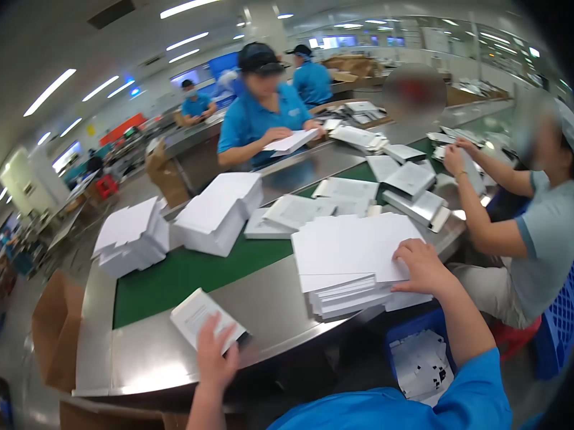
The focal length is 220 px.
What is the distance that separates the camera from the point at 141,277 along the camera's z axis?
25.45 inches

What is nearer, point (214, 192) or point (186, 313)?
point (186, 313)

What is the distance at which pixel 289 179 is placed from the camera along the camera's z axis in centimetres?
106.8

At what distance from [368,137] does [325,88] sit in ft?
4.02

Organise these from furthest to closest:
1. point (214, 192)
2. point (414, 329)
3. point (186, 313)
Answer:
point (414, 329), point (214, 192), point (186, 313)

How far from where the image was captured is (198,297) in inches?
20.24

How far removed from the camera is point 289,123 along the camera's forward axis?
935mm

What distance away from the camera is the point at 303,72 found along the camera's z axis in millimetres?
1725

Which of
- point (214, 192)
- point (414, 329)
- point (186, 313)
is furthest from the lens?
point (414, 329)

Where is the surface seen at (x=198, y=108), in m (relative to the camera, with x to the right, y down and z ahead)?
(-1.035, -1.331, 2.308)

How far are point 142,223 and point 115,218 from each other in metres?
0.20

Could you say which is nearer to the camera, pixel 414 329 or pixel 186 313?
pixel 186 313

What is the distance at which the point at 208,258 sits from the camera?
67.5 cm

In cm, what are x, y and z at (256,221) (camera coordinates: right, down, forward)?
(-9.7, 2.1, 70.2)

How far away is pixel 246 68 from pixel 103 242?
0.87m

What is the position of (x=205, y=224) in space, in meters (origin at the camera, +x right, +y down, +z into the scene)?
(-0.244, 0.027, 0.627)

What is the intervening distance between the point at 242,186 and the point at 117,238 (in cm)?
47.3

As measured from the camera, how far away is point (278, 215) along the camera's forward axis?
26.26 inches

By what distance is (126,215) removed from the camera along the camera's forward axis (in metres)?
0.63

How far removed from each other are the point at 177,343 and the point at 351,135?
3.472 feet

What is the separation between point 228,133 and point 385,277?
2.727ft

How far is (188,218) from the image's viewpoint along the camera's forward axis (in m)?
0.66
